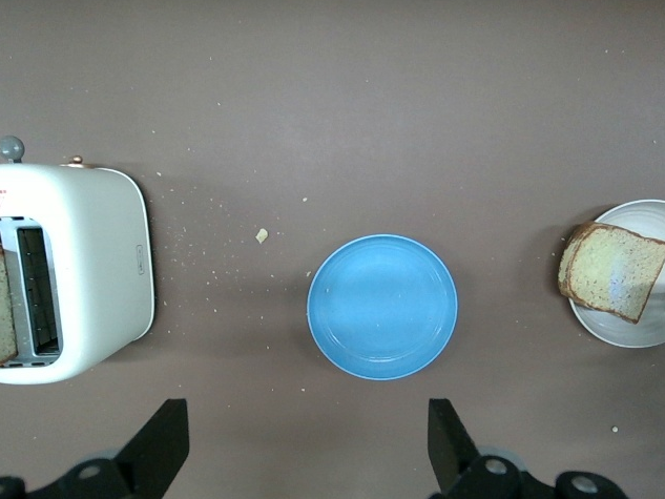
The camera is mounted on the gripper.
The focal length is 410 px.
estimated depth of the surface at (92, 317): 41 centimeters
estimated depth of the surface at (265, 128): 53 centimeters
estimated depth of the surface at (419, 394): 58 centimeters
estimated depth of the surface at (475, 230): 54 centimeters
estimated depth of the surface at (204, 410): 58 centimeters
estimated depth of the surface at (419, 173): 54 centimeters
